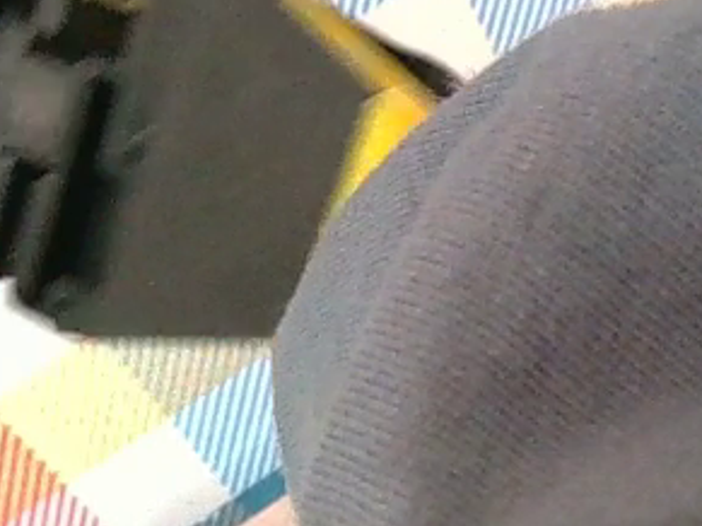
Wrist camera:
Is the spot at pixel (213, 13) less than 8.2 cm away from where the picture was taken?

no

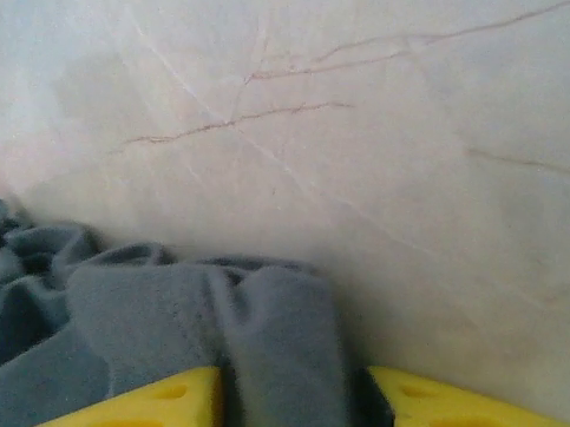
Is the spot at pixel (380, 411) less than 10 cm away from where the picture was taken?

yes

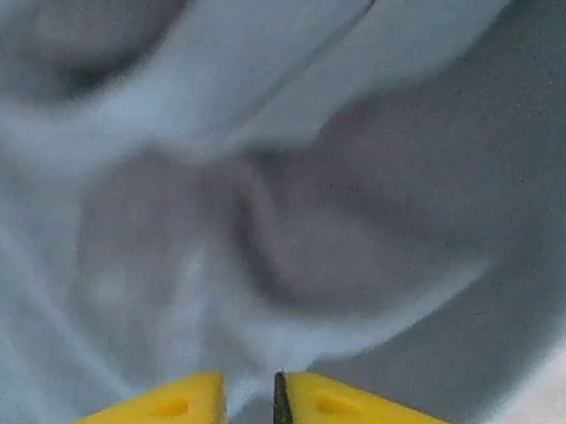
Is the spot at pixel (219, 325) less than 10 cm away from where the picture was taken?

no

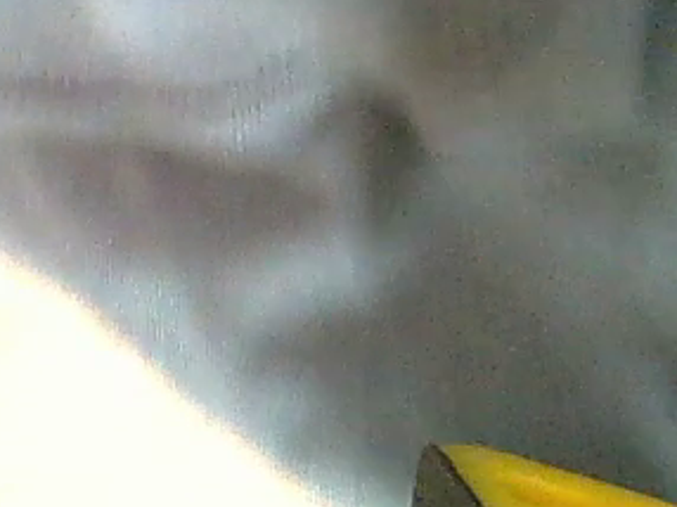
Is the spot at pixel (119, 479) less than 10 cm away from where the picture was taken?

no

